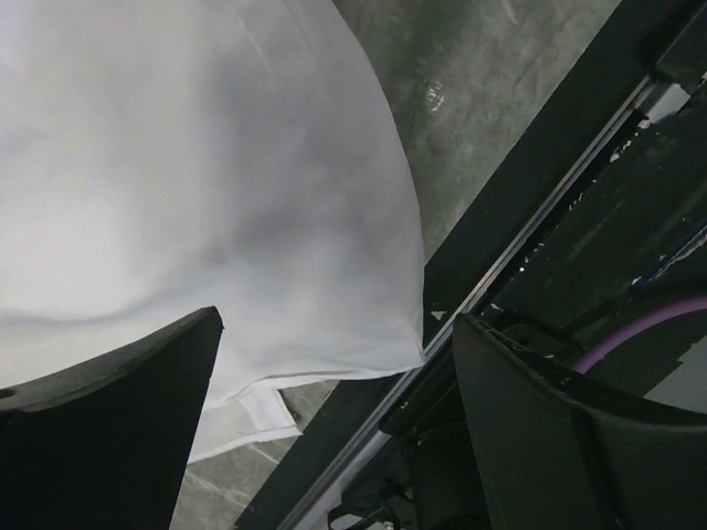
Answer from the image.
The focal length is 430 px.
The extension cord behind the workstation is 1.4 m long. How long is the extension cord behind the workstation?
1.4 m
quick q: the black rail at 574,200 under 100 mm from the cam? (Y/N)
N
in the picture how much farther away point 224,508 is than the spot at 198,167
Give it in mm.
168
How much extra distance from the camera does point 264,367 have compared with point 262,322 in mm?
30
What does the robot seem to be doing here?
It seems to be reaching for a corner of the white cloth, perhaps to pick it up or fold it.
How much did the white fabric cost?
I can't tell the fabric's price from a photo.
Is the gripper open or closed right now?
It's open.
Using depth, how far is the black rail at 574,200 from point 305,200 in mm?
127
